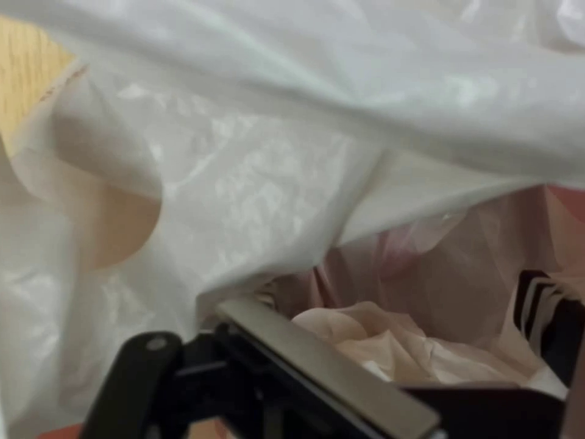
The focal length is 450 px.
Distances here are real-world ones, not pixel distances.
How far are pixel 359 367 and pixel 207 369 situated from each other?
40 millimetres

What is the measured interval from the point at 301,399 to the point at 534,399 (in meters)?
0.047

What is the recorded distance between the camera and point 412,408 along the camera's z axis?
0.073m

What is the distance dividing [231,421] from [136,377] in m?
0.032

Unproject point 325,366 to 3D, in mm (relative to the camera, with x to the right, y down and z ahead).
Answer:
(7, 29, 89)

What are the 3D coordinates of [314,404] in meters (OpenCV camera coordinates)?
(0.004, 0.035, 0.083)

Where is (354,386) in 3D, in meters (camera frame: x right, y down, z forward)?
(0.012, 0.031, 0.082)

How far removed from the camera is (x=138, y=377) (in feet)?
0.304

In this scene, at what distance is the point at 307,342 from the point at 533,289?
9.2cm

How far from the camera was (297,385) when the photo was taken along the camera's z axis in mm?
87

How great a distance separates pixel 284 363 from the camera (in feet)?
0.298

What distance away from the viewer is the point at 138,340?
10.6 cm

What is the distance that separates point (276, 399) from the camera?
0.094 metres

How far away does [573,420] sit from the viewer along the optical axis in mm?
71

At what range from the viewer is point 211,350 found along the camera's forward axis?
112 millimetres

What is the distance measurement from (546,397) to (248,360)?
0.206 ft

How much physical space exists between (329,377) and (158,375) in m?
0.036

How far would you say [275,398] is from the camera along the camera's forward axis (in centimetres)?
9.5
